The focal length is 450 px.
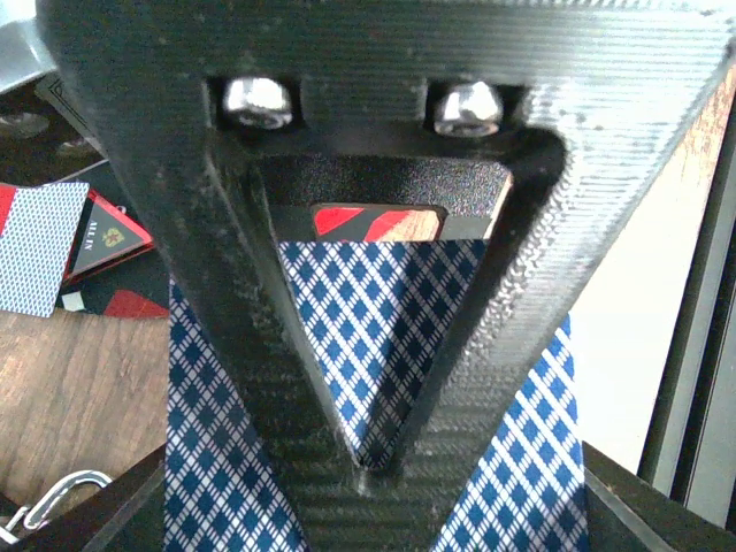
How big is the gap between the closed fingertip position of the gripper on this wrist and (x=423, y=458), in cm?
3.8

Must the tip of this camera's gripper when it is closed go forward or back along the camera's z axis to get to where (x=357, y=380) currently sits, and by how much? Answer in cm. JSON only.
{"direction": "back", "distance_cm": 2.8}

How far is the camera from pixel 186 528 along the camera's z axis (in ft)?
0.21

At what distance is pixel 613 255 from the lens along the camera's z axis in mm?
263

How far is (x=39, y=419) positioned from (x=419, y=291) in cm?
29.5

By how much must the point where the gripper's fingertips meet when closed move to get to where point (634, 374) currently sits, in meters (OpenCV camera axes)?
(0.145, 0.018, 0.154)

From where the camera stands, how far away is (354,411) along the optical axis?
0.07m

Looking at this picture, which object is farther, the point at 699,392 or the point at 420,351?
the point at 699,392

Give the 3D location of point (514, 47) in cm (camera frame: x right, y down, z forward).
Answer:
(1.3, -2.1, 4.1)

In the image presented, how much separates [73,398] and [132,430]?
0.04m

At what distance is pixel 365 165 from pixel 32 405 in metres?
0.28

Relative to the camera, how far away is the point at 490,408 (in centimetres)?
5.7

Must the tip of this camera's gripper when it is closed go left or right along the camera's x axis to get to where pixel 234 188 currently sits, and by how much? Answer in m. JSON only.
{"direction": "left", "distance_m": 0.016}

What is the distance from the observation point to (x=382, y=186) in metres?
0.11

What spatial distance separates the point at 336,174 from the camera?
0.11 m

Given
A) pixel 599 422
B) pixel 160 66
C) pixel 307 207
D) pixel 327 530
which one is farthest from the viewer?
pixel 599 422

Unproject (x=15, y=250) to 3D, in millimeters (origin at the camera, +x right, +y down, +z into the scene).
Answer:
(-226, -19, 282)

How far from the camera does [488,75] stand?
0.04 metres

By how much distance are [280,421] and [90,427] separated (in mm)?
265

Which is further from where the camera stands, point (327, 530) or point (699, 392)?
point (699, 392)

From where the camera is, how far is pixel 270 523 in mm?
65

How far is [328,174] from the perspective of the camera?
0.361 feet

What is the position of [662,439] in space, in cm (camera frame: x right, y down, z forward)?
(15.7, 8.7, 24.1)

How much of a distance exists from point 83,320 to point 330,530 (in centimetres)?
27.4

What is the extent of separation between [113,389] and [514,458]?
10.59 inches

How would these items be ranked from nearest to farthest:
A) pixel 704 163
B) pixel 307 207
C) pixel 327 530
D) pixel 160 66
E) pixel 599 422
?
1. pixel 160 66
2. pixel 327 530
3. pixel 307 207
4. pixel 599 422
5. pixel 704 163

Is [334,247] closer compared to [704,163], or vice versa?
[334,247]
